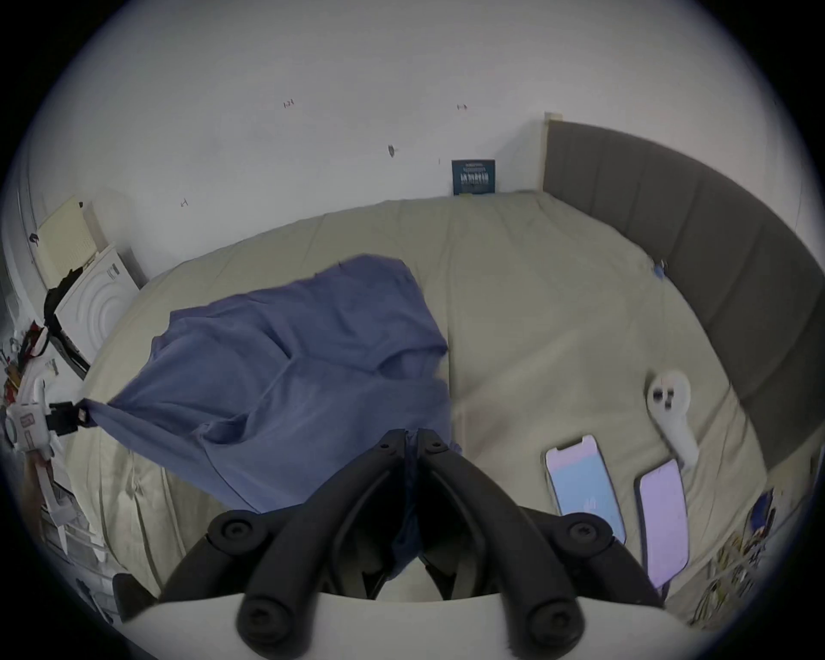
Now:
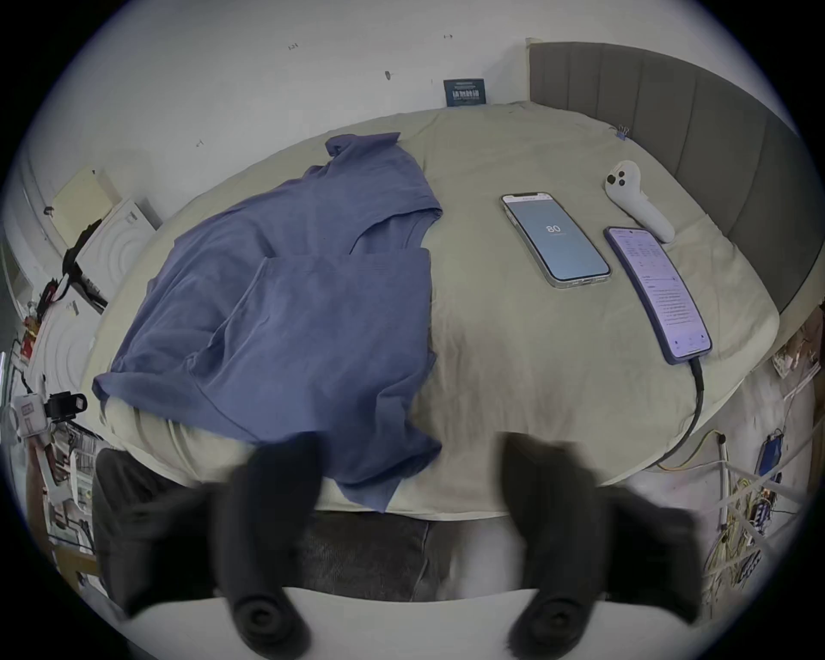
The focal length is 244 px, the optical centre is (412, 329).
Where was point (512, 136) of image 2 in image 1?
[548, 291]
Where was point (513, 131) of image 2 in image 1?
[547, 276]
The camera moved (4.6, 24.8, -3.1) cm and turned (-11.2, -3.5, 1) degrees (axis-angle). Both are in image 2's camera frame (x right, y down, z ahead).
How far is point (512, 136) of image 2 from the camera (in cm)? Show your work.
In image 1: (548, 291)
Lens distortion: too large to triangulate
Depth ≈ 35.7 cm
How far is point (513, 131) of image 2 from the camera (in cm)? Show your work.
In image 1: (547, 276)
Lens distortion: too large to triangulate
Depth ≈ 37.4 cm
